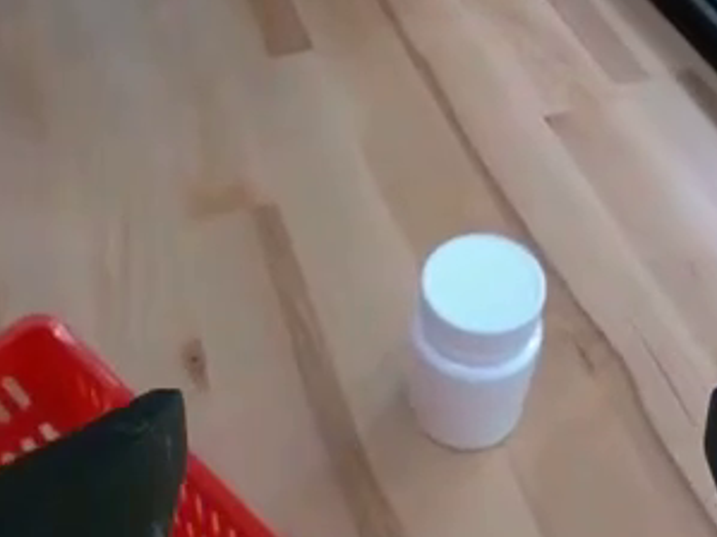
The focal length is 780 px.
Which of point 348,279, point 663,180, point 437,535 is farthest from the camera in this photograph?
point 663,180

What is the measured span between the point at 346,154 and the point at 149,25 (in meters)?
0.144

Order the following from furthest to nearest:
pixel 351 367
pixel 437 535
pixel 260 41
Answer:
pixel 260 41 → pixel 351 367 → pixel 437 535

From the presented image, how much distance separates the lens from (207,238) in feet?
1.073

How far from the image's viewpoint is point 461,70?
391 millimetres

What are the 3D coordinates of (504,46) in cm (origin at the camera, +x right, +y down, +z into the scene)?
(7.5, -11.3, 40.1)

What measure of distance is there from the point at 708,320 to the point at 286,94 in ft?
0.712

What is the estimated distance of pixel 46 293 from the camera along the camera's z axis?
0.312 m

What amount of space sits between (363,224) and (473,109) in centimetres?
8.9

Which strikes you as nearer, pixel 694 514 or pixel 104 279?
pixel 694 514

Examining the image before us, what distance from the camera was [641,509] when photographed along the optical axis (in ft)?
0.817

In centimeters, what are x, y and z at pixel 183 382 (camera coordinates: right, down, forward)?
(-6.3, 4.1, 28.5)

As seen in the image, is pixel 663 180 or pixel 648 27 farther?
pixel 648 27

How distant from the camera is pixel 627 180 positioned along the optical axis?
1.117ft

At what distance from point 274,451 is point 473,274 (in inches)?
3.83

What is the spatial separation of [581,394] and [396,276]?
3.35 inches

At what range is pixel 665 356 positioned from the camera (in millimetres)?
285

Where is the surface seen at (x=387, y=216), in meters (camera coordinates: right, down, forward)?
(0.013, -0.021, 0.332)

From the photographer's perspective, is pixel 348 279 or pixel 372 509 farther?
pixel 348 279

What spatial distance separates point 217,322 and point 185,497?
0.097m

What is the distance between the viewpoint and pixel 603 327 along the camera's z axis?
294 mm

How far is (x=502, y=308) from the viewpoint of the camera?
0.215 metres

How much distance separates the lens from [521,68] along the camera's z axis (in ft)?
1.282
